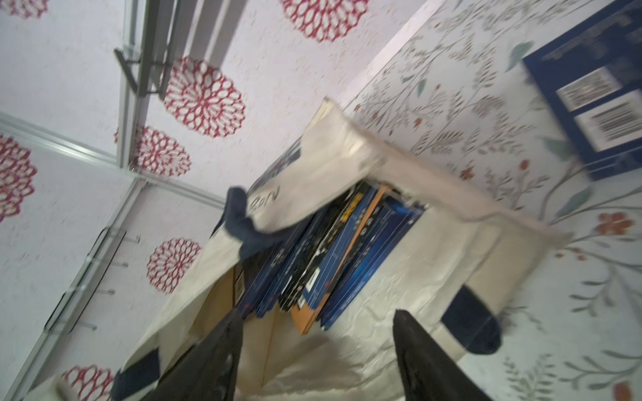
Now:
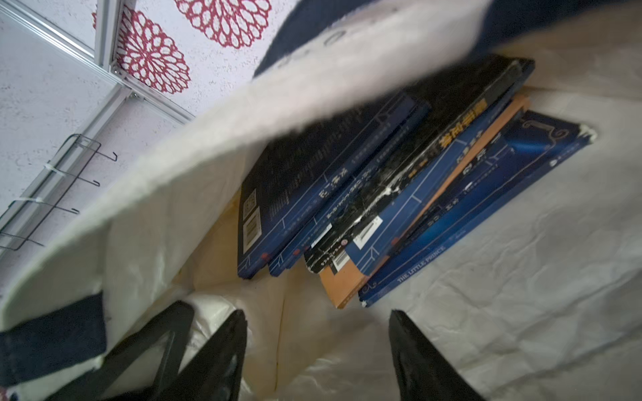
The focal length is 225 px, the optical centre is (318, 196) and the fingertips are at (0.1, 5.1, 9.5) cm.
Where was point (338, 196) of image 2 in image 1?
[290, 258]
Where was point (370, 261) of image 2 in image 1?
[314, 299]
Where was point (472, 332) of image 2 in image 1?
[376, 338]
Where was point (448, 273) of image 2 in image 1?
[367, 300]
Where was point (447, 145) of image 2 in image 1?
[346, 220]
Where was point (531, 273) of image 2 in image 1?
[401, 295]
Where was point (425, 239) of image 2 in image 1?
[354, 277]
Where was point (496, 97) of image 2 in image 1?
[367, 189]
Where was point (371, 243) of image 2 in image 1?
[314, 287]
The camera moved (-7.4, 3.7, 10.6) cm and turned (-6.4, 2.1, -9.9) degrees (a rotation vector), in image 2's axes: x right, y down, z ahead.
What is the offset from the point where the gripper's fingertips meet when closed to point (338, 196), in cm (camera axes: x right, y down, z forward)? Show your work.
In image 1: (290, 258)
Lens distortion: small
Corrected for the turn = (290, 258) rotated by (6.4, -2.1, 9.9) degrees = (274, 226)
Shift in x = 274 - 338 = -64 px
Pixels from centre = 274 - 318 = -44 px
Depth = (focal length * move right - pixels from centre * move ahead) / shift = (225 * (-7.4) - (-44) * 10.6) / (-64) = (-1665 - (-466.4)) / (-64) = -1198.6 / (-64) = 18.7 cm
Right of the camera = (x - centre x) * depth / focal length = (338 - 318) * 18.7 / 225 = 1.7 cm
Down from the camera = (y - centre y) * depth / focal length = (196 - 196) * 18.7 / 225 = 0.0 cm
From the fingertips = (right, down, depth) - fingertips = (1.7, 0.0, 18.7) - (0.1, 5.1, 9.5) = (1.6, -5.1, 9.2) cm
Between the fingers? no
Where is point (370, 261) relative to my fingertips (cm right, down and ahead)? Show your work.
In image 1: (314, 299)
Lens distortion: small
Corrected for the turn = (314, 299) rotated by (6.4, -2.1, 9.9) degrees = (291, 268)
Shift in x = 291 - 370 = -79 px
Pixels from centre = 291 - 318 = -27 px
Depth = (focal length * move right - pixels from centre * move ahead) / shift = (225 * (-7.4) - (-27) * 10.6) / (-79) = (-1665 - (-286.2)) / (-79) = -1378.8 / (-79) = 17.5 cm
Right of the camera ≈ 4.1 cm
Down from the camera ≈ 4.7 cm
From the fingertips = (right, down, depth) - fingertips = (4.1, 4.7, 17.5) - (0.1, 5.1, 9.5) = (4.0, -0.4, 8.0) cm
Between the fingers? no
